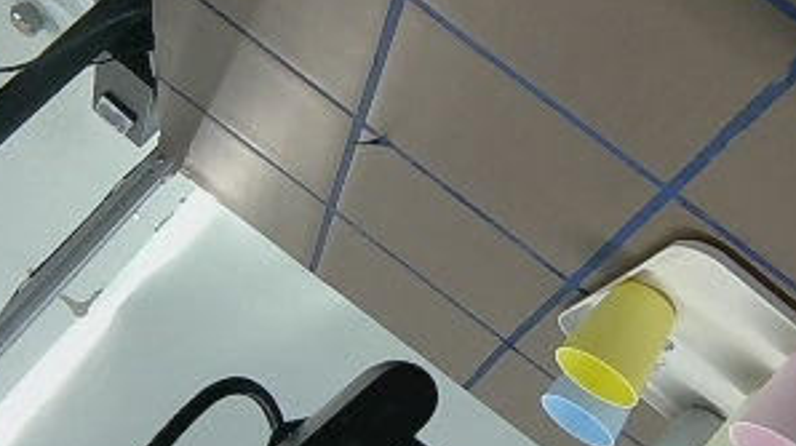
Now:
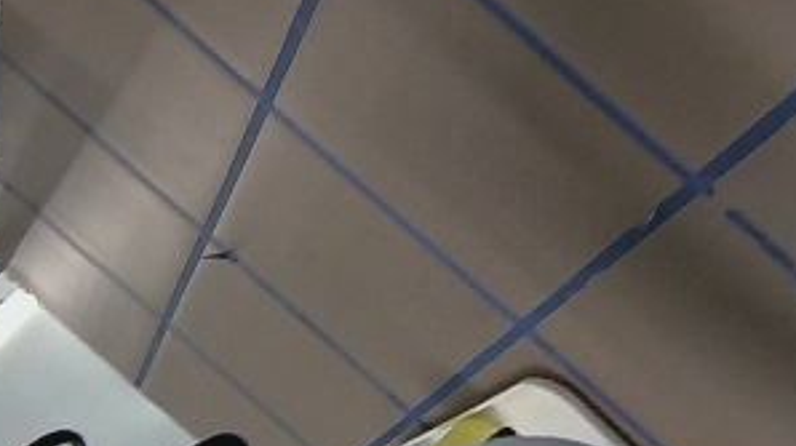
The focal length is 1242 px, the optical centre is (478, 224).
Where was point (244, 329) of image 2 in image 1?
[404, 210]
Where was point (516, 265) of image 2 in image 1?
[657, 131]
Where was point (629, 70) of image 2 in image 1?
out of view
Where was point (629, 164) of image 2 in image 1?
[759, 22]
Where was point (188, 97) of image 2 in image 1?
out of view
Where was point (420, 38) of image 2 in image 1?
out of view
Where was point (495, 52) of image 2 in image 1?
out of view
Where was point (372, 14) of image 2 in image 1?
out of view
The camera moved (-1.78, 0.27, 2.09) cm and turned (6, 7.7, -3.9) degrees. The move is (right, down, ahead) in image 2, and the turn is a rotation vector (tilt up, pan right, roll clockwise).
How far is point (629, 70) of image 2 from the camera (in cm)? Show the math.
Same point in image 1: out of view, so can't triangulate
Depth by eye ≈ 63.6 cm
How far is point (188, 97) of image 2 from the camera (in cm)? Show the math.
Same point in image 1: out of view, so can't triangulate
Depth by eye ≈ 92.1 cm
